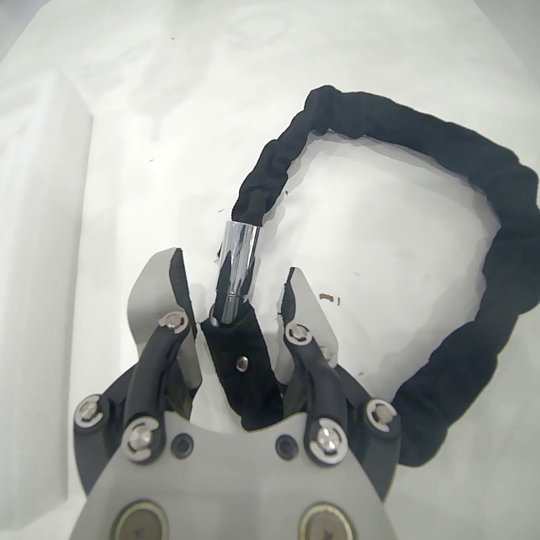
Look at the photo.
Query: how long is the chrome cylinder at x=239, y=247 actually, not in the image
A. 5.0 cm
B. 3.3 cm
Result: A
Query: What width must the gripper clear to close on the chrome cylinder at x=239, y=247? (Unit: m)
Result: 0.016 m
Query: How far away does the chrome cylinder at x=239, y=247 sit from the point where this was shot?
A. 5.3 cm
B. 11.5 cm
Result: B
